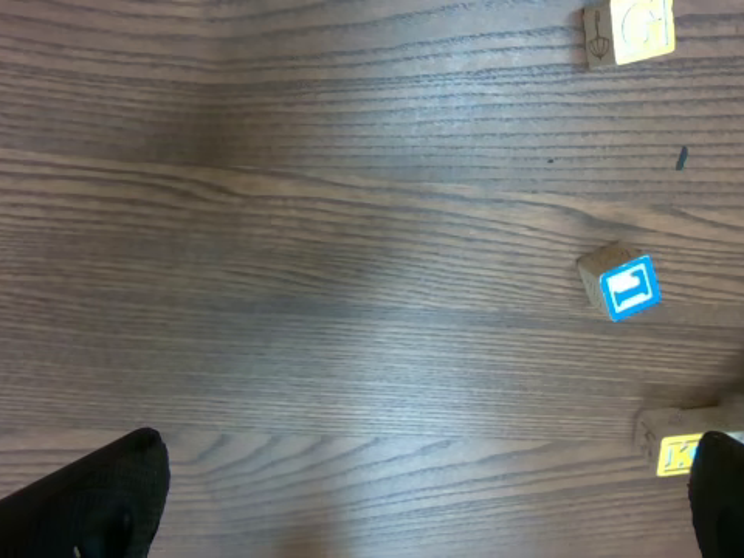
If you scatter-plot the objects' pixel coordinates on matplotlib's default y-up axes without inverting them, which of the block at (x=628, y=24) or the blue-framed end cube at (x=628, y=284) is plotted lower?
the block
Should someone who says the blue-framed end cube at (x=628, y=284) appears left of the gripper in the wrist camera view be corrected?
yes
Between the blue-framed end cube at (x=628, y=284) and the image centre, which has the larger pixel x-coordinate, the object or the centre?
the object
